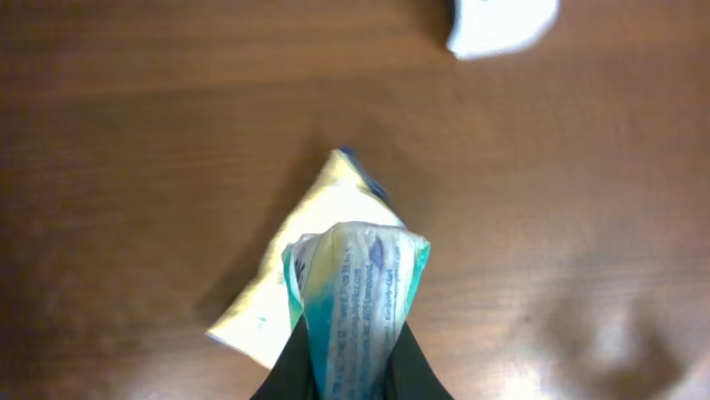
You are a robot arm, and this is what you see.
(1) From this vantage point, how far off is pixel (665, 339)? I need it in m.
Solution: 0.416 metres, roughly.
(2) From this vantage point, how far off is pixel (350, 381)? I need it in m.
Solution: 0.065 metres, roughly.
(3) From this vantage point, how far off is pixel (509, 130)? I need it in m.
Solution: 0.403 metres, roughly.
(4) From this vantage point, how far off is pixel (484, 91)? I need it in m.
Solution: 0.401 metres, roughly.
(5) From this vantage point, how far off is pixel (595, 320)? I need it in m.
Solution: 0.409 metres, roughly.
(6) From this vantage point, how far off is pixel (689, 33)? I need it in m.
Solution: 0.422 metres, roughly.
